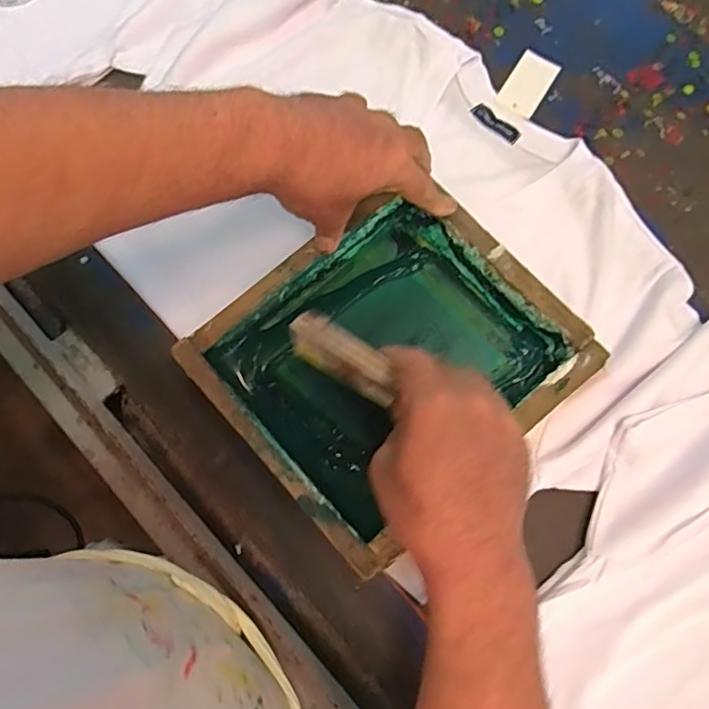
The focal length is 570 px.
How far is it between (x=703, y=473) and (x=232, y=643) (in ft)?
1.241

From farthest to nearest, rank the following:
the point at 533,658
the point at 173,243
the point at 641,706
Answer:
the point at 173,243, the point at 641,706, the point at 533,658

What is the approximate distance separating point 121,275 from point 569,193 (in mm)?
405

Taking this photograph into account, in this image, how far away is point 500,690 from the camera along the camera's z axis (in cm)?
27.5

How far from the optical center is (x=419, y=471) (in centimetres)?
30.9

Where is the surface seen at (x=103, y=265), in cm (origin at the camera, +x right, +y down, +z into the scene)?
(-23.0, -8.0, 52.5)

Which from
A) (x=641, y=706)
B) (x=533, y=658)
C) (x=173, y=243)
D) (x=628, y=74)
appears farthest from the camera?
(x=628, y=74)

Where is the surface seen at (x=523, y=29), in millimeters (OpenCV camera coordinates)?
(168, -323, 594)

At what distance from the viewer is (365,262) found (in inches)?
20.77

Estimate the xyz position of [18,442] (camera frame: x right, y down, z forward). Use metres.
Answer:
(-0.844, 0.221, 1.412)

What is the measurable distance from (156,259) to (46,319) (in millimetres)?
144

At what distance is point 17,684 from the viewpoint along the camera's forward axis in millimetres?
239

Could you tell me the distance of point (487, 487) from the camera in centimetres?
30.9

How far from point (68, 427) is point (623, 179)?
0.556 metres

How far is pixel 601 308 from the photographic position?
50.0 cm

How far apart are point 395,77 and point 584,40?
0.638 ft

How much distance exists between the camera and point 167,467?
504 mm

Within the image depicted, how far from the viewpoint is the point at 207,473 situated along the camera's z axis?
48.8 centimetres

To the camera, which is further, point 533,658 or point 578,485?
point 578,485

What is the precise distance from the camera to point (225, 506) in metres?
0.493

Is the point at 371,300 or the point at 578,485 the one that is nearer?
the point at 578,485

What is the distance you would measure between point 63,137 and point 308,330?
171 mm

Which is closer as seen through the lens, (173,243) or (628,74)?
(173,243)
